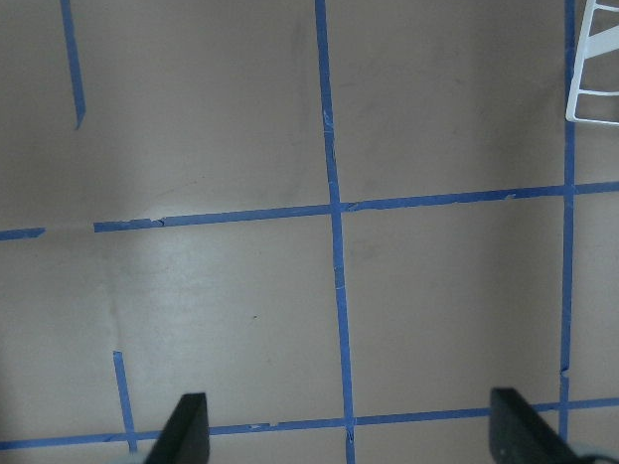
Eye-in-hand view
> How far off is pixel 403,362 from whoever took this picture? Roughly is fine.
501 mm.
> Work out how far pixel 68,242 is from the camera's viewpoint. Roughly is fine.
481 mm.
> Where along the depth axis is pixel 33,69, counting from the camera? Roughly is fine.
452 mm.
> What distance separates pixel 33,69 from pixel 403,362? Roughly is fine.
482 mm.
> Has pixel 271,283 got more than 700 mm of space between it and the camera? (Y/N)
N.
